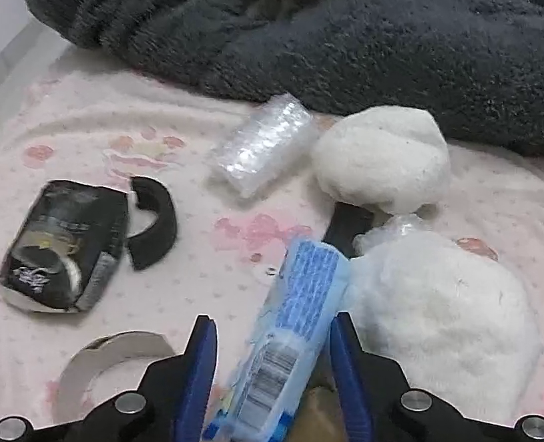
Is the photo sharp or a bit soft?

A bit soft and blurry

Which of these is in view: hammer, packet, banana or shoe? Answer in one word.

Packet

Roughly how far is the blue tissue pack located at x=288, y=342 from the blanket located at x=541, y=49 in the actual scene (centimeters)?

21.5 centimeters

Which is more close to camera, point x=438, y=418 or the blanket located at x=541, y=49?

Point x=438, y=418

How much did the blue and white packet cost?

Can't tell from the photo

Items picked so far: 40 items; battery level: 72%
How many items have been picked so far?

40 items

